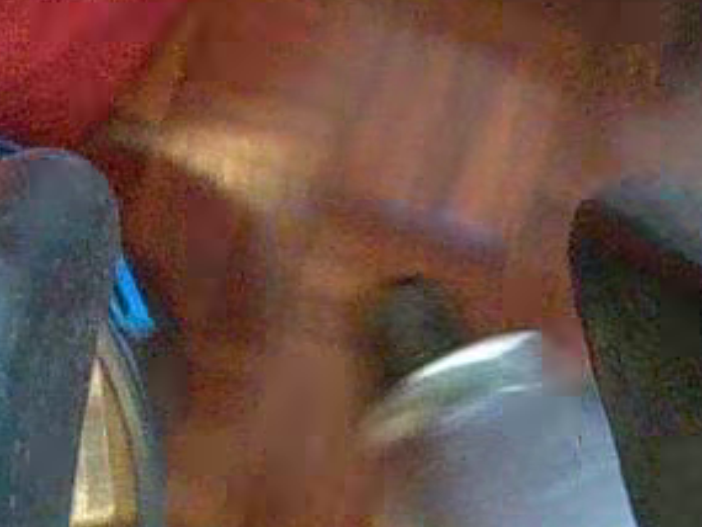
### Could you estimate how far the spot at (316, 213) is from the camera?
About 65.6 centimetres

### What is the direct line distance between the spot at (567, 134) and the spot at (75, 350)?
About 60.2 centimetres

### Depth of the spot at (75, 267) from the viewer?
About 8.0 centimetres

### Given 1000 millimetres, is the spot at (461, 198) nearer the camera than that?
Yes

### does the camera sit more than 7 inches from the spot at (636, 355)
No

